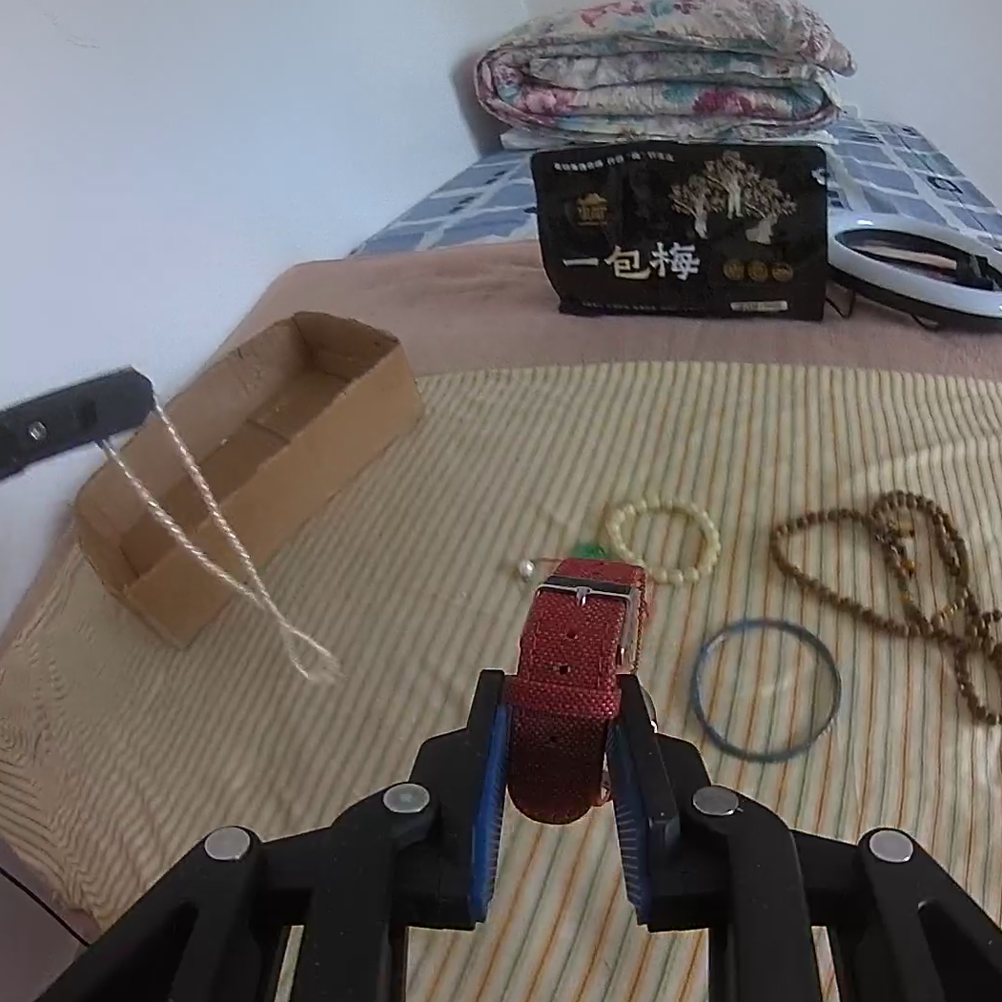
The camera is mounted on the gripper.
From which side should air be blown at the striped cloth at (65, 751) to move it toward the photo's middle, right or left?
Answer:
left
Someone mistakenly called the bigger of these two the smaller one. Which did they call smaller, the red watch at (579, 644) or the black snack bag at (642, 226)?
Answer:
the black snack bag
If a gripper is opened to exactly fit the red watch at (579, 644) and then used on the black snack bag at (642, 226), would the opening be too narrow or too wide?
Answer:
too narrow
